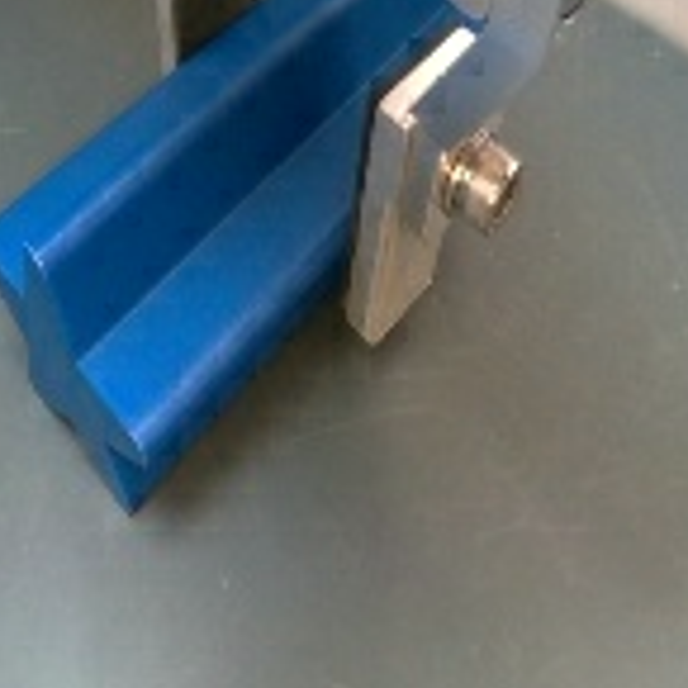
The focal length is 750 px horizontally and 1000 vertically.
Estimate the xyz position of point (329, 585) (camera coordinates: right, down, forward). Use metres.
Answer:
(-0.003, 0.030, 0.125)

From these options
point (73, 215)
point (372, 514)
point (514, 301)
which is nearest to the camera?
point (73, 215)

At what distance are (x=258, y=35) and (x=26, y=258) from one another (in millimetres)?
55

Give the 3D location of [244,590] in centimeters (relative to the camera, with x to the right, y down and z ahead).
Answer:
(-1.7, 3.1, 12.3)

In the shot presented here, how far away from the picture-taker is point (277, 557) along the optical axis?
0.126m

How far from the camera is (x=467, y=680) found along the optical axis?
0.122 metres

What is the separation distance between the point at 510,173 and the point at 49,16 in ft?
0.403

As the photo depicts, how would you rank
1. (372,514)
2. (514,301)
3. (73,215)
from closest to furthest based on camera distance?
(73,215) → (372,514) → (514,301)

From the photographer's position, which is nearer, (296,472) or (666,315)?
(296,472)

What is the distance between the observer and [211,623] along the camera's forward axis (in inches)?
4.69

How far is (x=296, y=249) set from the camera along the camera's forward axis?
0.422 ft

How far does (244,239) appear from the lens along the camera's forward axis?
13.0cm

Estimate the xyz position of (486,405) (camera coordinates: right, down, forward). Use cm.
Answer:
(2.6, 0.9, 14.6)

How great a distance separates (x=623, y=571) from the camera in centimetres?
13.4

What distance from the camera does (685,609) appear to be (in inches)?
5.23

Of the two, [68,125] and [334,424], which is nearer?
[334,424]

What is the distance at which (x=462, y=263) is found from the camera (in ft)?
0.527

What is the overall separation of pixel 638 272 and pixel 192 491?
0.329 ft

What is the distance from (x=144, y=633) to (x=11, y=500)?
0.030 m

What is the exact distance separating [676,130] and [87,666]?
16.0cm

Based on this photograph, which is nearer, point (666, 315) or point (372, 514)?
point (372, 514)

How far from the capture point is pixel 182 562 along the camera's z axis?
0.403ft
